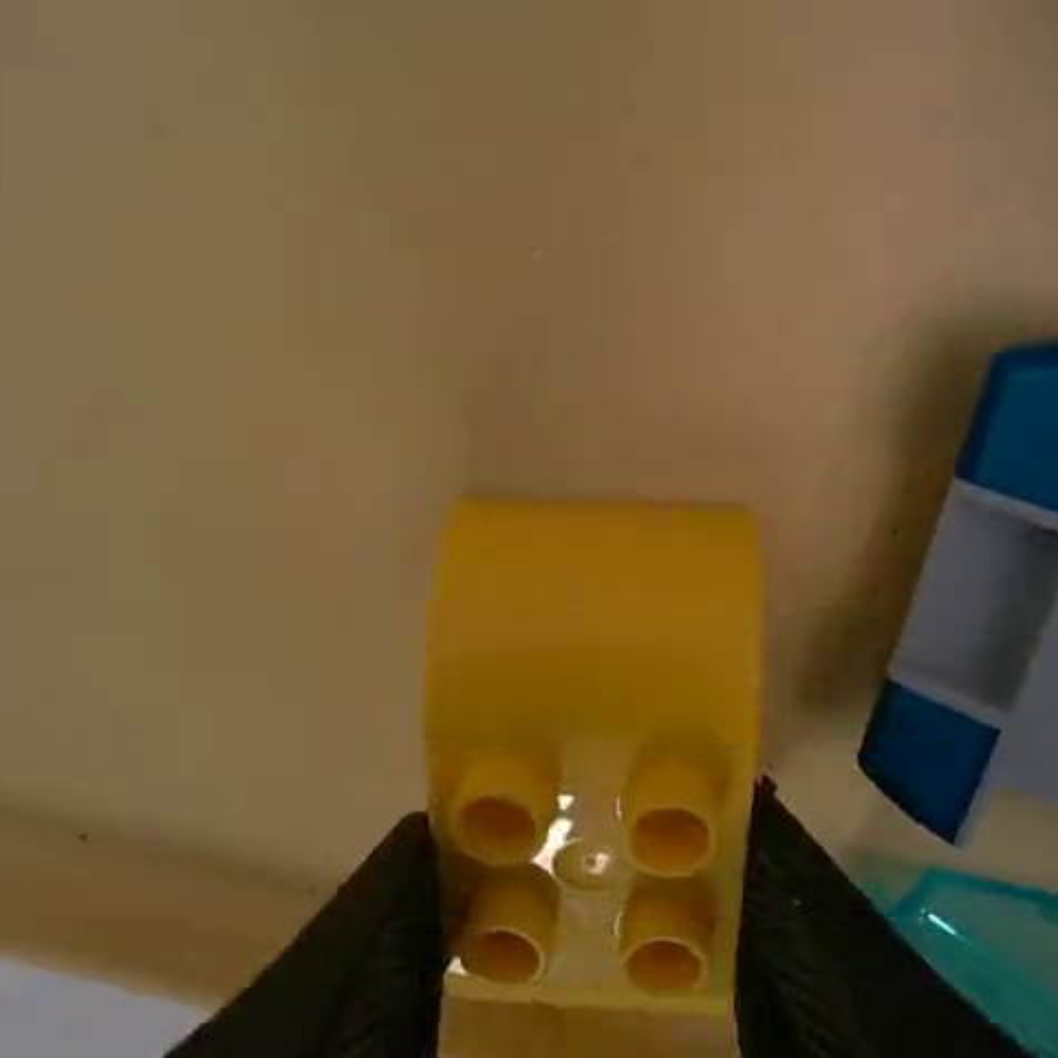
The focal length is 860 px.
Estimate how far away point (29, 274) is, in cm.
9.1
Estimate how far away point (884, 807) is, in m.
0.10
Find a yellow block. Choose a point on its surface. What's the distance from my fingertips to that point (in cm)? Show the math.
Where the fingertips would meet: at (589, 849), depth: about 9.5 cm
Yellow block: at (594, 620), depth: about 8.2 cm
Forward = object depth - fingertip depth = 8.2 - 9.5 = -1.3 cm
Right of the fingertips: about 0.0 cm
Down from the fingertips: about -2.7 cm
Straight-line distance = sqrt(forward^2 + right^2 + down^2) = sqrt((-1.3)^2 + 0.0^2 + (-2.7)^2) = 3.0 cm
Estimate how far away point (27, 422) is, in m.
0.10
